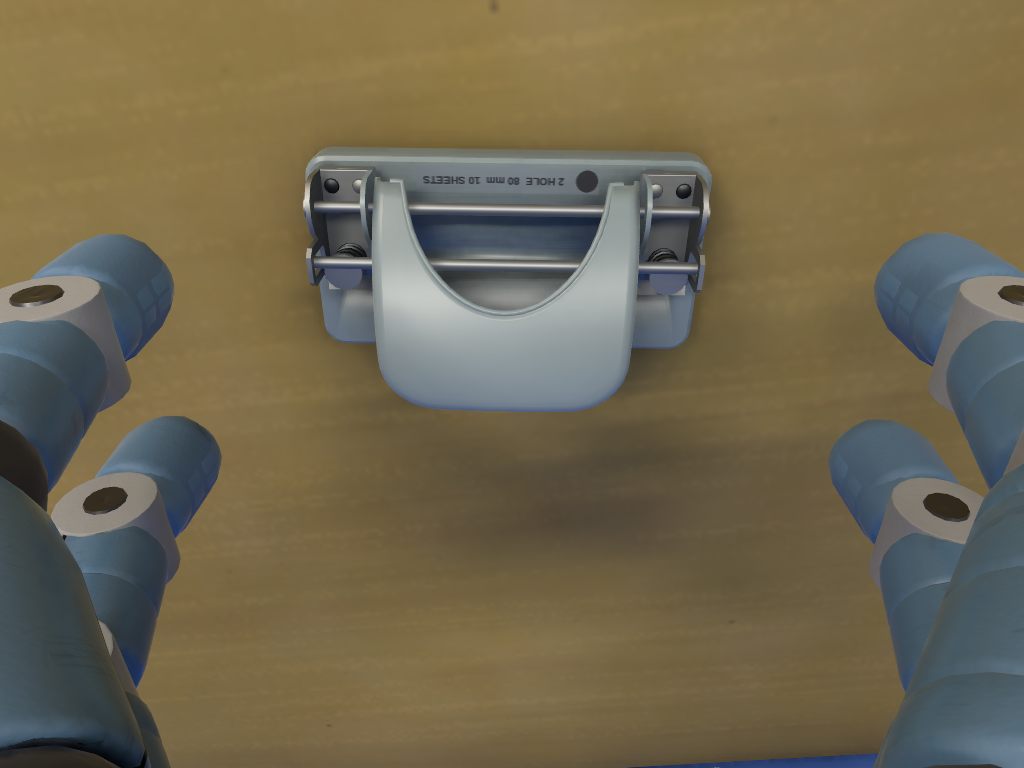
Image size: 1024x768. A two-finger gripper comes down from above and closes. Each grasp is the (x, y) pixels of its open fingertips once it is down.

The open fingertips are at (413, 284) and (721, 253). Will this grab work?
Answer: No

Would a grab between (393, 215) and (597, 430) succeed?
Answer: No

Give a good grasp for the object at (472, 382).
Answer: [[348, 312], [655, 349]]

